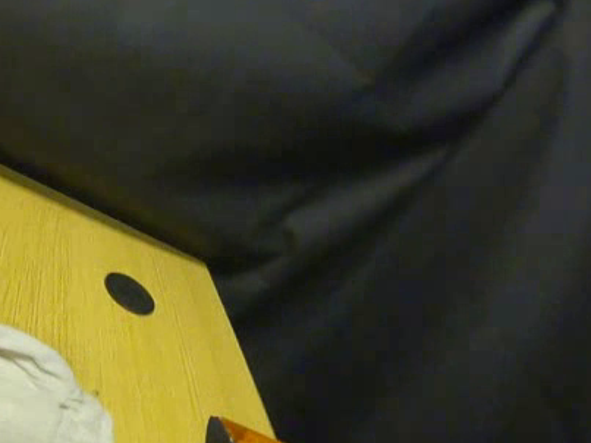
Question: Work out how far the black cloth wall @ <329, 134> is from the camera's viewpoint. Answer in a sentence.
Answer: In this image, the depth of the black cloth wall @ <329, 134> is roughly 56.3 centimeters.

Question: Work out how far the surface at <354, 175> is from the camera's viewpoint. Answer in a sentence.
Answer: In this image, the depth of the surface at <354, 175> is roughly 63.9 centimeters.

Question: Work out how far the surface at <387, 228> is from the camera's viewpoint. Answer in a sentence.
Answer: In this image, the depth of the surface at <387, 228> is roughly 72.2 centimeters.

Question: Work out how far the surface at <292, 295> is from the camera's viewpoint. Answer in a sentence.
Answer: In this image, the depth of the surface at <292, 295> is roughly 71.8 centimeters.

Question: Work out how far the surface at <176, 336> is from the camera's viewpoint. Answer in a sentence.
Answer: In this image, the depth of the surface at <176, 336> is roughly 39.3 centimeters.

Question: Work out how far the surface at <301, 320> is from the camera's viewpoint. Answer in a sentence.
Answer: In this image, the depth of the surface at <301, 320> is roughly 73.1 centimeters.

